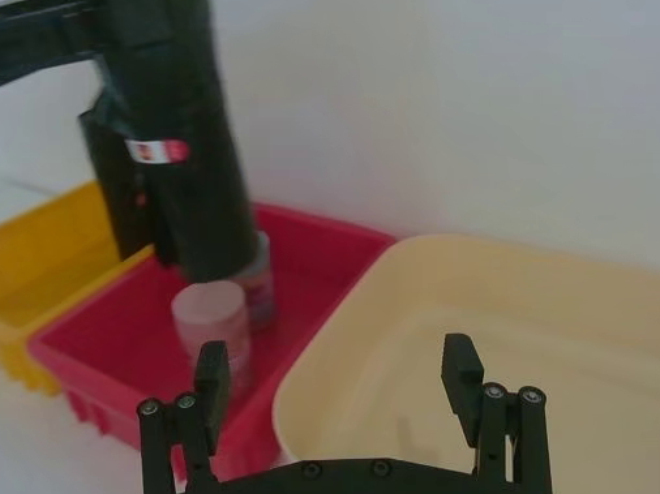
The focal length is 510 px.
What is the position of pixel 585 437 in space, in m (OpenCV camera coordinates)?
(0.173, 0.130, 0.352)

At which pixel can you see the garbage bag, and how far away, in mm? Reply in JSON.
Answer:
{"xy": [174, 124], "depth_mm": 228}

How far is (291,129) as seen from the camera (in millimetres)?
464

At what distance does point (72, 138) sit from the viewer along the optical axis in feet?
1.931

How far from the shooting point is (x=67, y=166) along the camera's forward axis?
2.053 feet

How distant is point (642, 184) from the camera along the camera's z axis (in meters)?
0.353

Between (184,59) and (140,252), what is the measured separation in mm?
250

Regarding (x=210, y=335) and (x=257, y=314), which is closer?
(x=210, y=335)

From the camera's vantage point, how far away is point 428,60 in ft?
1.247

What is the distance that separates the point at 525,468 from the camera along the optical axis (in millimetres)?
126

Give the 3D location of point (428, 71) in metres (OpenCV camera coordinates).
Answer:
(0.073, -0.132, 0.384)

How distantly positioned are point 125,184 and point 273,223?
13.6cm

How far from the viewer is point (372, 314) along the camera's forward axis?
42.8 cm

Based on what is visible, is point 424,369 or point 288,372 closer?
point 288,372

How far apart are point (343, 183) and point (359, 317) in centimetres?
12.7

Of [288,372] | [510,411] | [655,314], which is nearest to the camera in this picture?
[510,411]

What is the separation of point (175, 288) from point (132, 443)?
0.479ft

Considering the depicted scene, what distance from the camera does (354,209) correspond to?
473mm
